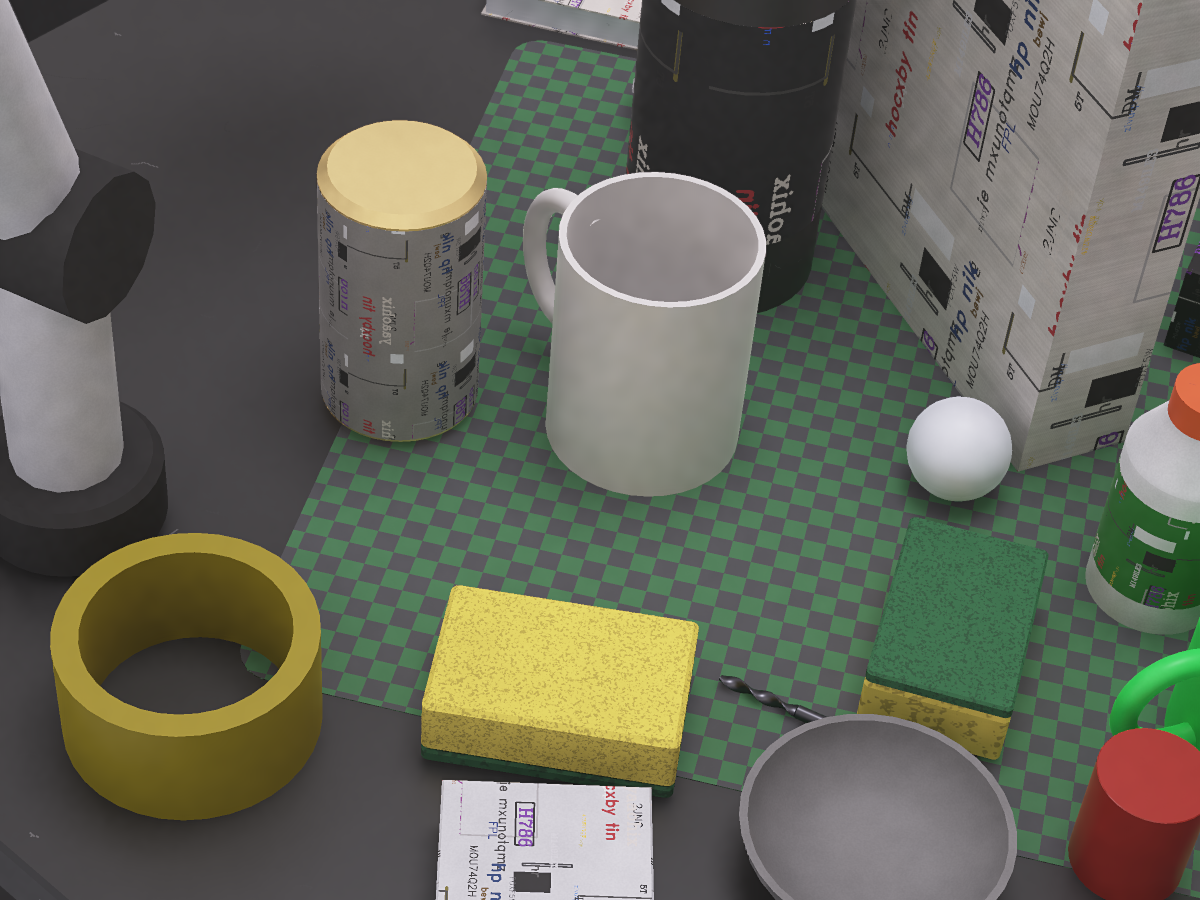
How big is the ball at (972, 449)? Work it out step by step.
True span ≈ 4.2 cm
Opposite edges: (906, 449), (1011, 449)
Span in pixels = 1011 − 906 = 105 px
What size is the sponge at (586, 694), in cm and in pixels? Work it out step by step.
True span ≈ 9.4 cm
Opposite edges: (430, 670), (685, 710)
Span in pixels = √((685 − 430)² + (710 − 670)²) = 258 px
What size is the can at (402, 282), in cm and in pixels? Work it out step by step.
True span ≈ 13.3 cm
Opposite edges: (402, 120), (402, 441)
Span in pixels = 441 − 120 = 321 px
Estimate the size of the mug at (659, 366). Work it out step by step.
True span ≈ 13.1 cm
Opposite edges: (634, 173), (676, 493)
Span in pixels = √((676 − 634)² + (493 − 173)²) = 323 px
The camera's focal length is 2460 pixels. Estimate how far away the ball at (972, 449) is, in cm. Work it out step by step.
Distance from the camera = focal length × true span / span in pixels = 2460 × 4.2 / 105 = 98.4 cm
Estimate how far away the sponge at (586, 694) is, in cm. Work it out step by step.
Distance from the camera = focal length × true span / span in pixels = 2460 × 9.4 / 258 = 89.6 cm
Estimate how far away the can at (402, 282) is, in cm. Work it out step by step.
Distance from the camera = focal length × true span / span in pixels = 2460 × 13.3 / 321 = 101.9 cm
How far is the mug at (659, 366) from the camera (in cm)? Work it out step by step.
Distance from the camera = focal length × true span / span in pixels = 2460 × 13.1 / 323 = 99.8 cm
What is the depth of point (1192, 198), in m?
0.951
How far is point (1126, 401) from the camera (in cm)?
102.7
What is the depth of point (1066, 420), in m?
1.019
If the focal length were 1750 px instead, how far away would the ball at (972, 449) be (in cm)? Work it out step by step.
Distance from the camera = focal length × true span / span in pixels = 1750 × 4.2 / 105 = 70.0 cm
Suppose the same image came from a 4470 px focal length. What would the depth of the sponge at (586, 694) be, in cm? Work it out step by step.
Distance from the camera = focal length × true span / span in pixels = 4470 × 9.4 / 258 = 162.9 cm
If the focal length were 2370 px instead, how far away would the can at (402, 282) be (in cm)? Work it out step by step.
Distance from the camera = focal length × true span / span in pixels = 2370 × 13.3 / 321 = 98.2 cm
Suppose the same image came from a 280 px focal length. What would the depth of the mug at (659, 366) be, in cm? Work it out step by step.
Distance from the camera = focal length × true span / span in pixels = 280 × 13.1 / 323 = 11.4 cm
